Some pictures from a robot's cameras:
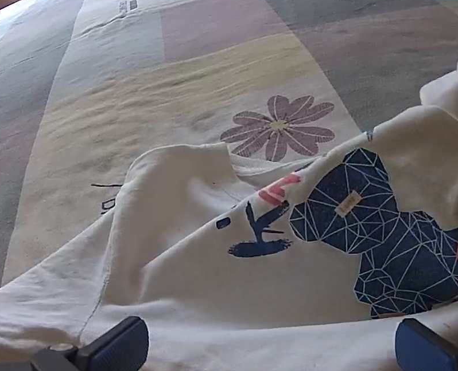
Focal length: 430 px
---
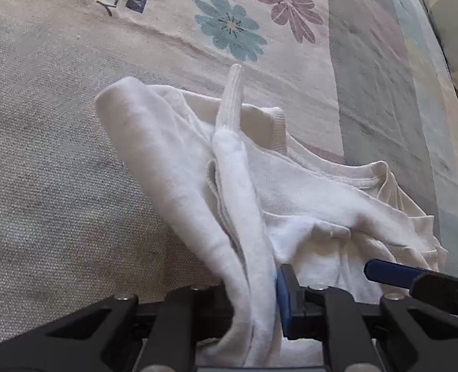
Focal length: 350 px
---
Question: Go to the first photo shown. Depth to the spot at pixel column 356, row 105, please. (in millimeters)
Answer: 399

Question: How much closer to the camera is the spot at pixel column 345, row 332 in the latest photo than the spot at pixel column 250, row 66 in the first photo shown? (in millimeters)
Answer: 420

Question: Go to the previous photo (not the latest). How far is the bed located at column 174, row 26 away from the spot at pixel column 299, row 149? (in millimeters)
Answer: 378

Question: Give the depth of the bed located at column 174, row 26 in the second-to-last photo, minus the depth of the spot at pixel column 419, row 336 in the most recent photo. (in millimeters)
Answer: 573

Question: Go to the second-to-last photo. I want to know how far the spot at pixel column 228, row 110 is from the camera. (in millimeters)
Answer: 439

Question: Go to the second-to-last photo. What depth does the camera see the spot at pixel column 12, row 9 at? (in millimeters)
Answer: 1189

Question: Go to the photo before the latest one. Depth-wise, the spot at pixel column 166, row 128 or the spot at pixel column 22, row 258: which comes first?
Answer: spot at pixel column 22, row 258

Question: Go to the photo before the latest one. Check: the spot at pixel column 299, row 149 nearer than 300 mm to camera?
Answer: No.

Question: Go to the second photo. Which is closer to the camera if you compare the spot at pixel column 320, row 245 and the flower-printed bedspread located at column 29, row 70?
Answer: flower-printed bedspread located at column 29, row 70

